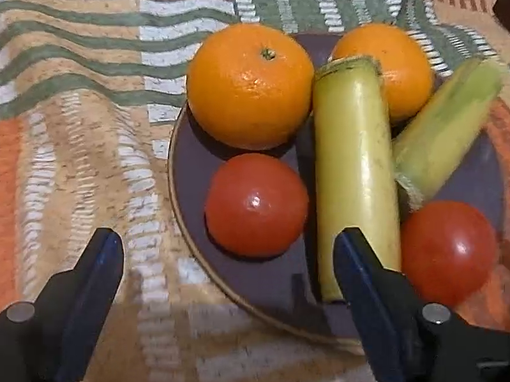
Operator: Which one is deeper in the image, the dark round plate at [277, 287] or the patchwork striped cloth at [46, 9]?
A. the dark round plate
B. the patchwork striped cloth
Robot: B
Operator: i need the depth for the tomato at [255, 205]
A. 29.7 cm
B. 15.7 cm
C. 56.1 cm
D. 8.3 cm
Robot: B
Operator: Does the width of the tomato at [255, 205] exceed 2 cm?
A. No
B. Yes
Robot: B
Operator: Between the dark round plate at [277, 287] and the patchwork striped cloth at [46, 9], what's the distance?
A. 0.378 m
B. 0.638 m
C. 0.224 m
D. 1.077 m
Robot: C
